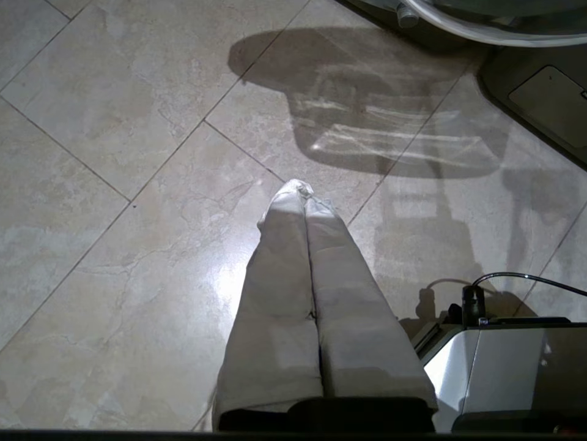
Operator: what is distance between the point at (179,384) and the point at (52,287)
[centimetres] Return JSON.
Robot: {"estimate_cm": 28.2}
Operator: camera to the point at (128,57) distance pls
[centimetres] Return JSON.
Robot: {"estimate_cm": 76.7}
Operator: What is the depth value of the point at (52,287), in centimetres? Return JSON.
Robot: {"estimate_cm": 67.2}
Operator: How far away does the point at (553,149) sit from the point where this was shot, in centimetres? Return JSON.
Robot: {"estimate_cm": 81.6}
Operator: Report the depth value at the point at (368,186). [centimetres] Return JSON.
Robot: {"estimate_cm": 76.7}
